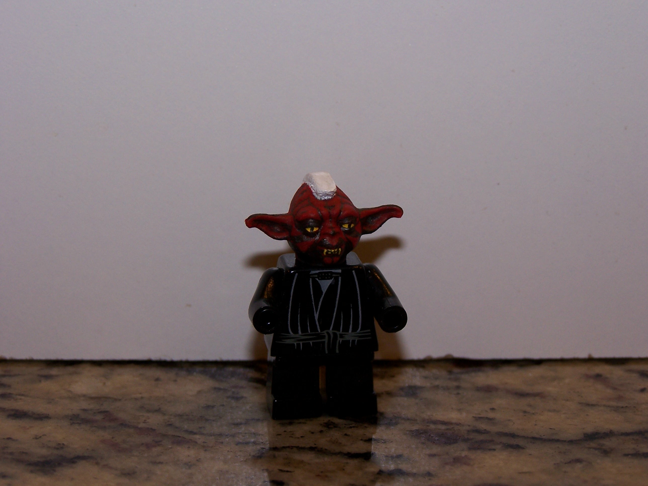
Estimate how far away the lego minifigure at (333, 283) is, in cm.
22.4
